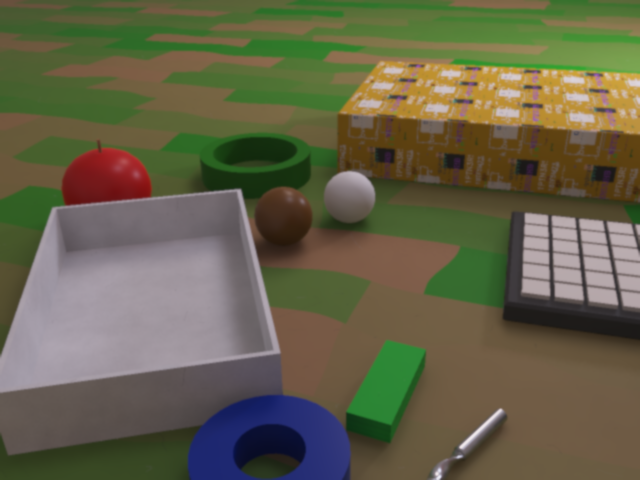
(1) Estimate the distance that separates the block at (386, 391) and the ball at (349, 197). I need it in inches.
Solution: Straight line: 7.7 inches.
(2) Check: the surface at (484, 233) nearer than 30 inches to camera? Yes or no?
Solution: Yes
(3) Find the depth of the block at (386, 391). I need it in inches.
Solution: I'd estimate 13.1 inches.
